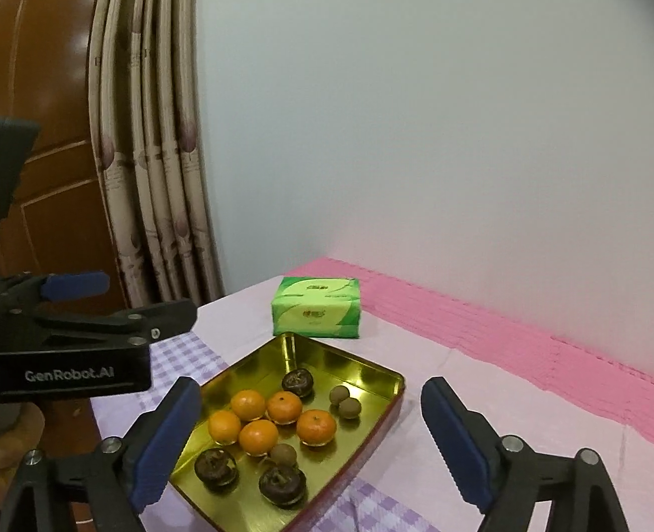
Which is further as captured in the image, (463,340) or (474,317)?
(474,317)

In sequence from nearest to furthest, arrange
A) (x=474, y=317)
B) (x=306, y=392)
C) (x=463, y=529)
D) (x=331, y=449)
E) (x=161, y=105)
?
(x=463, y=529) < (x=331, y=449) < (x=306, y=392) < (x=474, y=317) < (x=161, y=105)

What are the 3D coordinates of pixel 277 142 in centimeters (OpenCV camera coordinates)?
(-12.9, -33.8, 79.3)

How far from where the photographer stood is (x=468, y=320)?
48.7 centimetres

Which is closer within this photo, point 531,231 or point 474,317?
point 531,231

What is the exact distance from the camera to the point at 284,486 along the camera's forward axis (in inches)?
8.34

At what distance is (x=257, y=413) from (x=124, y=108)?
118.5 cm

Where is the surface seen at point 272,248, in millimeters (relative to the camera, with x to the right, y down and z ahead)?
(-170, -55, 957)

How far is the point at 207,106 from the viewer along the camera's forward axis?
1002mm

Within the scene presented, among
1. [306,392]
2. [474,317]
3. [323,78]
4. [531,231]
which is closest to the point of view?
[306,392]

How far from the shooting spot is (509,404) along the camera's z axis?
306 mm

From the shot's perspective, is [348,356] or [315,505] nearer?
[315,505]

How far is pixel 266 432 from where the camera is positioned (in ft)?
0.853

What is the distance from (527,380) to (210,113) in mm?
1209

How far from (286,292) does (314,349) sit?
121 mm

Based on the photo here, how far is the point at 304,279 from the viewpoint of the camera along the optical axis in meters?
0.511

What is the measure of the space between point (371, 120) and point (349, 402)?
51.8 cm

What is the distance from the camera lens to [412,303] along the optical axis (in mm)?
549

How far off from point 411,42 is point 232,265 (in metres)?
1.006

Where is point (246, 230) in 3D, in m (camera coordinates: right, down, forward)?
(-0.277, -0.125, 1.042)

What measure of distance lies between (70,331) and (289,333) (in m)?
0.315

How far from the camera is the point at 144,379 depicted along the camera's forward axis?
0.321 feet

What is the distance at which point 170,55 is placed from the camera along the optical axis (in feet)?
2.986
